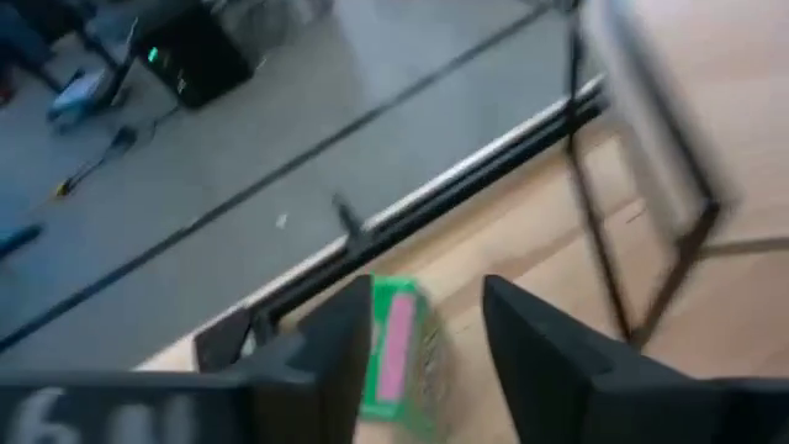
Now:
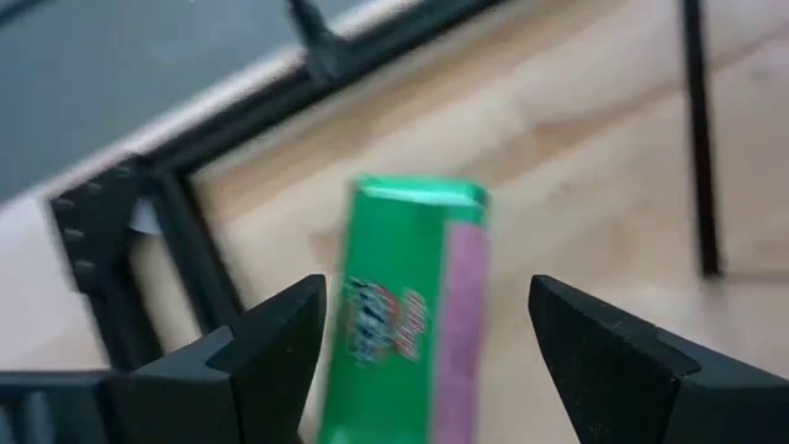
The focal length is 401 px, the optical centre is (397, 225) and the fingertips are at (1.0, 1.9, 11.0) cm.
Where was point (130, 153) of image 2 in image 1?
[244, 306]
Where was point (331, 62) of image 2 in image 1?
[363, 242]
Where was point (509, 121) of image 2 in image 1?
[477, 265]
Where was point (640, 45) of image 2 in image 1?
[555, 208]
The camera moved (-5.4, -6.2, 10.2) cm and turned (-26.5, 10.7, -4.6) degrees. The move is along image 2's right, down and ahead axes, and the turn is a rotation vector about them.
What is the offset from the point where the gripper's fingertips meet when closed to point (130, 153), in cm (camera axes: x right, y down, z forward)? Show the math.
Same point in image 1: (244, 306)
Lens distortion: small
Without the rotation = (244, 306) rotated by (26.5, -10.7, 4.6) degrees = (146, 97)
Shift in y = 97 - 153 = -56 px
Pixels from centre = 97 - 225 = -128 px
Depth = (focal length * move down - pixels from centre * move ahead) / shift = (401 * (-6.2) - (-128) * 10.2) / (-56) = (-2486.2 - (-1305.6)) / (-56) = -1180.6 / (-56) = 21.1 cm
Right of the camera ~ -14.2 cm
Down from the camera ~ -3.9 cm
Offset = (right, down, depth) - fingertips = (-14.2, -3.9, 21.1) - (1.0, 1.9, 11.0) = (-15.2, -5.8, 10.1) cm
Would closing now pinch that exact spot? no
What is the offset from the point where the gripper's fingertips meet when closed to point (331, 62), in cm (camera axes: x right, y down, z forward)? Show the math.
Same point in image 1: (363, 242)
Lens distortion: small
Without the rotation = (363, 242) rotated by (26.5, -10.7, 4.6) degrees = (284, 36)
Shift in x = 284 - 331 = -47 px
Pixels from centre = 284 - 397 = -113 px
Depth = (focal length * move right - pixels from centre * move ahead) / shift = (401 * (-5.4) - (-113) * 10.2) / (-47) = (-2165.4 - (-1152.6)) / (-47) = -1012.8 / (-47) = 21.5 cm
Right of the camera = (x - centre x) * depth / focal length = (331 - 397) * 21.5 / 401 = -3.5 cm
Down from the camera = (y - centre y) * depth / focal length = (62 - 225) * 21.5 / 401 = -8.7 cm
Offset = (right, down, depth) - fingertips = (-3.5, -8.7, 21.5) - (1.0, 1.9, 11.0) = (-4.5, -10.6, 10.5) cm
Would closing now pinch that exact spot? no
